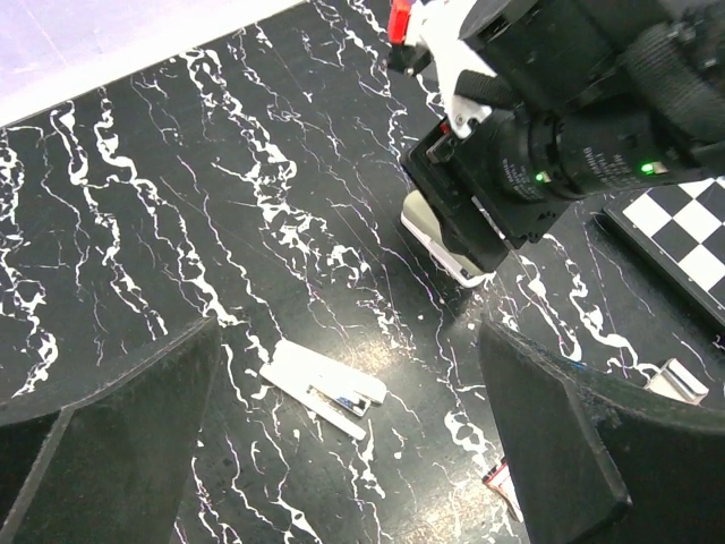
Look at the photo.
[INFO] distance from camera to the spot at <173, 451>: 11.3 centimeters
[INFO] distance from camera to the spot at <161, 234>: 44.8 centimeters
[INFO] distance from camera to the spot at <293, 203>: 46.3 centimeters
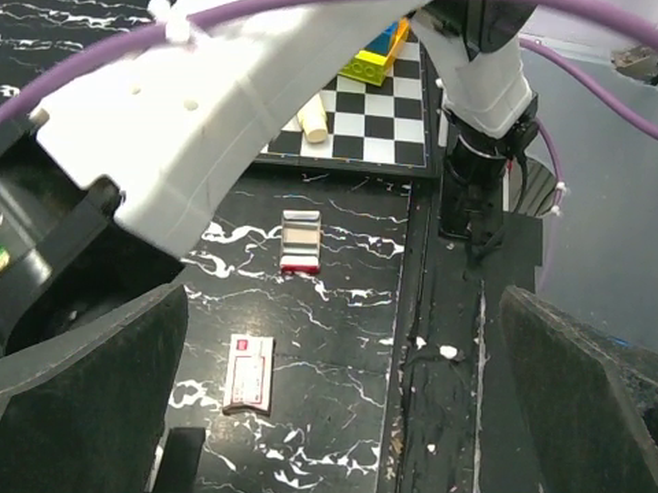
[INFO] distance from camera to the spot at <211, 151>: 20.2 centimeters
[INFO] distance from camera to the spot at <448, 62>: 36.1 centimeters
[INFO] distance from camera to the spot at <211, 228>: 57.1 centimeters
